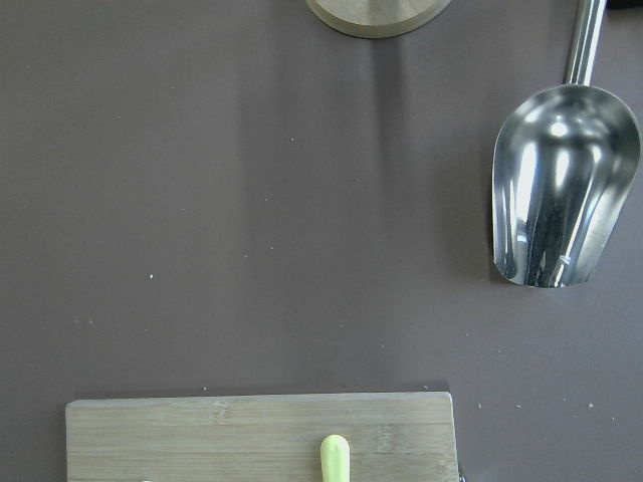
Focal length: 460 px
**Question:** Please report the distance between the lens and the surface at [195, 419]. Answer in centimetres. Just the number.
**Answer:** 38.4

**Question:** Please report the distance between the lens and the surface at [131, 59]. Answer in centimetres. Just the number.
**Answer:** 43.9

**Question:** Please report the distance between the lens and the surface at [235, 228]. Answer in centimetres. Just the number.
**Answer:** 40.8

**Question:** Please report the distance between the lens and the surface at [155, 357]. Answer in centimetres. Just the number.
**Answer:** 41.1

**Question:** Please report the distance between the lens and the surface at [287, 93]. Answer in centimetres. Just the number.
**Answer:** 41.0

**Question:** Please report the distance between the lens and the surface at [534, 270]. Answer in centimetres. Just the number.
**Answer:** 34.9

